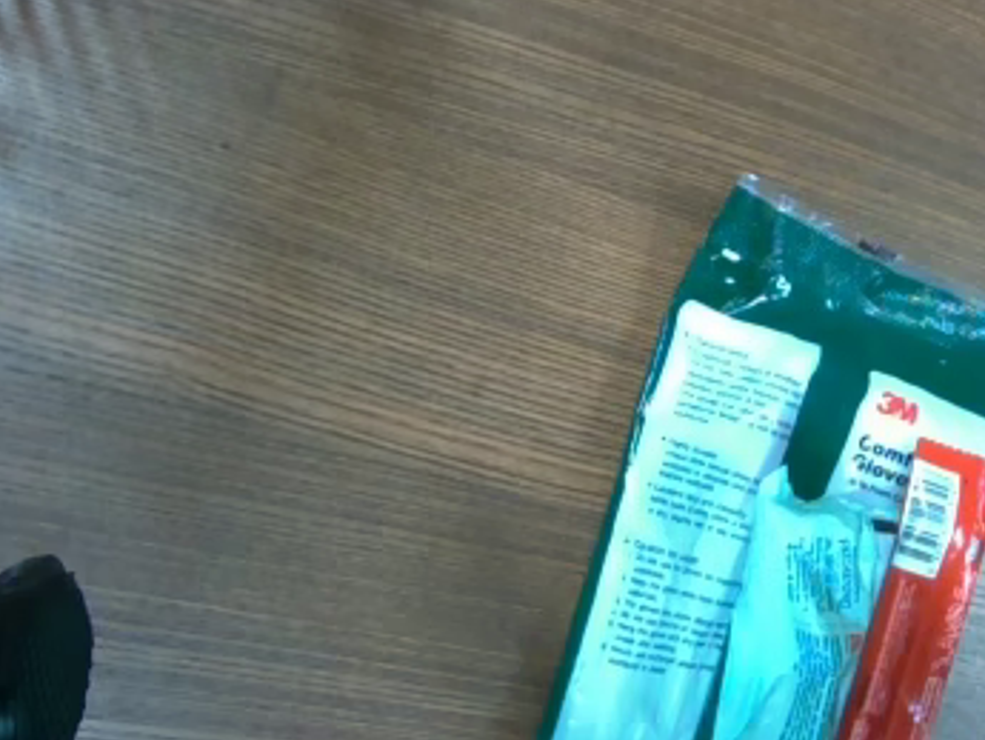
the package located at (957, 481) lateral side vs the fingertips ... Right.
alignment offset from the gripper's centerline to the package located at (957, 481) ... Right: 12.0 cm and down: 13.3 cm.
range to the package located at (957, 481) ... 32.3 cm.
